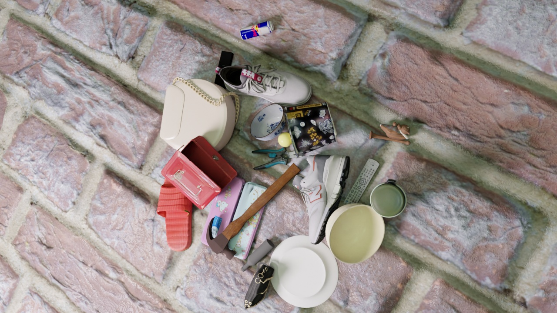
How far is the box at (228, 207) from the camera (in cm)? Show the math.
Edges: (259, 184), (235, 257)
Real span across the view ≈ 21.5 cm
Span in pixels = sqrt((259 - 235)^2 + (257 - 184)^2) = 77 px
Focal length ≈ 400 px
Distance from the camera = focal length * real span / span in pixels = 400 * 21.5 / 77 = 111.7 cm
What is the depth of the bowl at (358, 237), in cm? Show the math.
Edges: (354, 203), (354, 263)
Real span across the view ≈ 14.8 cm
Span in pixels = 263 - 203 = 60 px
Distance from the camera = focal length * real span / span in pixels = 400 * 14.8 / 60 = 98.7 cm
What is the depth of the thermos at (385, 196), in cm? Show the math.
Edges: (377, 185), (400, 214)
Real span across the view ≈ 8.2 cm
Span in pixels = sqrt((400 - 377)^2 + (214 - 185)^2) = 37 px
Distance from the camera = focal length * real span / span in pixels = 400 * 8.2 / 37 = 88.6 cm
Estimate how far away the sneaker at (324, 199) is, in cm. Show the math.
Edges: (339, 155), (311, 243)
Real span across the view ≈ 24.0 cm
Span in pixels = sqrt((339 - 311)^2 + (243 - 155)^2) = 92 px
Distance from the camera = focal length * real span / span in pixels = 400 * 24.0 / 92 = 104.3 cm
